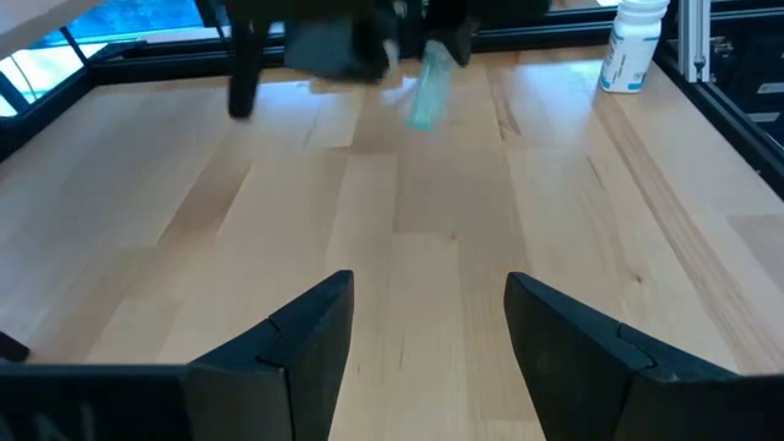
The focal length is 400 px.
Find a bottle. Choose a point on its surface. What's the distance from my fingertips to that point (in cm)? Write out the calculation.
Where the fingertips would meet: at (432, 293), depth ≈ 11.0 cm
Bottle: at (635, 34), depth ≈ 36.1 cm
Forward = object depth − fingertip depth = 36.1 − 11.0 = 25.1 cm
Right of the fingertips ≈ 21.0 cm
Down from the fingertips ≈ -19.3 cm
Distance = √(forward² + right² + down²) = √(25.1² + 21.0² + (-19.3)²) = 38.0 cm
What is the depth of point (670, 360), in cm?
5.9
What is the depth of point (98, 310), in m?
0.272
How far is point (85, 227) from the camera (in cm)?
33.5
